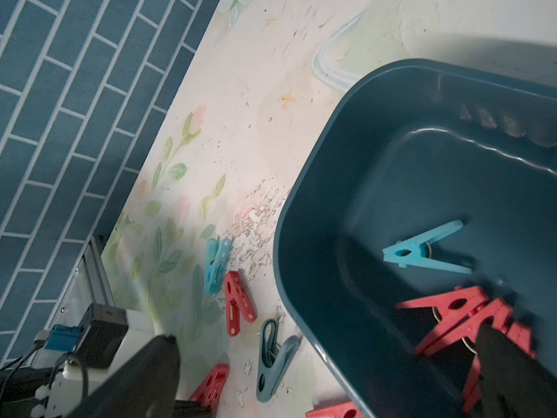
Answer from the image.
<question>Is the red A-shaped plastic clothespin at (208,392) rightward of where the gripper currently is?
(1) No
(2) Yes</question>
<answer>(1) No</answer>
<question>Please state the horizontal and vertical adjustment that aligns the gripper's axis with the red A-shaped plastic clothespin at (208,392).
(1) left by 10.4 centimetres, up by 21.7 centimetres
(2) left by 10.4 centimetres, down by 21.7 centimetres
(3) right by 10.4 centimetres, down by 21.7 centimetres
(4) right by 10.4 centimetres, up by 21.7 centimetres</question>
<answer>(2) left by 10.4 centimetres, down by 21.7 centimetres</answer>
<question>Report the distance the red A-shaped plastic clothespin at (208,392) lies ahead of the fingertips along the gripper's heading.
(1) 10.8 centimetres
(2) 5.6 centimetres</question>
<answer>(1) 10.8 centimetres</answer>
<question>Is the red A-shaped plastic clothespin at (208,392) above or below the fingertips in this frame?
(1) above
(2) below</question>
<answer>(2) below</answer>
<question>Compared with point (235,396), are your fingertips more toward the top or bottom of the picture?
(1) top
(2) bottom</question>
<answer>(1) top</answer>
